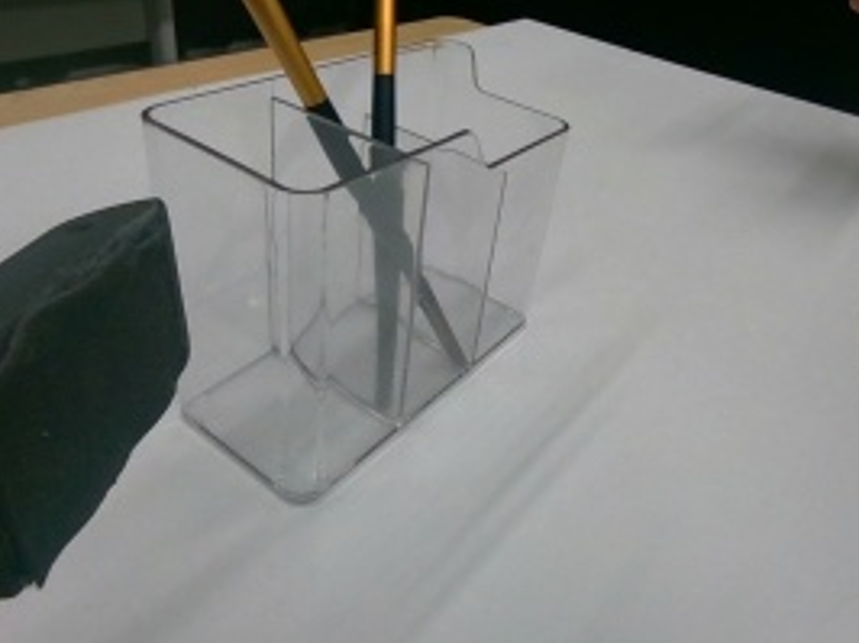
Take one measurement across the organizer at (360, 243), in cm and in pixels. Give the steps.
True span ≈ 12.0 cm
Edge pixels: (346, 59), (394, 431)
Span in pixels = √((394 - 346)² + (431 - 59)²) = 375 px
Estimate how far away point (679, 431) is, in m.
0.246
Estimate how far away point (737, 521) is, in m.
0.215
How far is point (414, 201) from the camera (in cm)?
17.9
